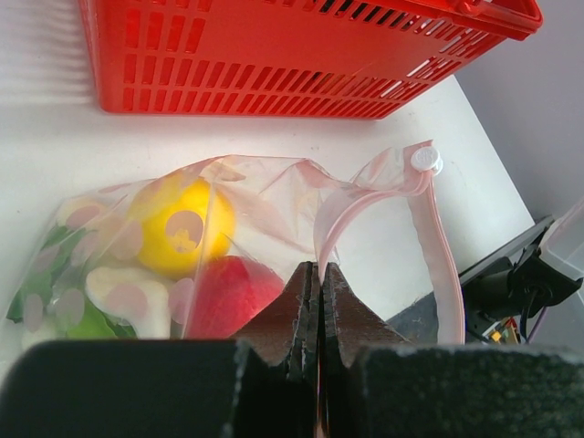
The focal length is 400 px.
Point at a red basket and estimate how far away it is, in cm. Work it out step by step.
Position in the image: (311, 58)
Edges: (91, 59), (474, 59)
Apparent size = 474 - 91 = 383 px
Real size ~ 39.4 cm
Distance from the camera = focal length * real size / apparent size = 400 * 39.4 / 383 = 41.1 cm
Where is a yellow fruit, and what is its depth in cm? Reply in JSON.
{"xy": [188, 219], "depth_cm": 29.3}
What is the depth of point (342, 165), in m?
0.530
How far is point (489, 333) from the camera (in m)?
0.559
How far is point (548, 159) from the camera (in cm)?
71.8
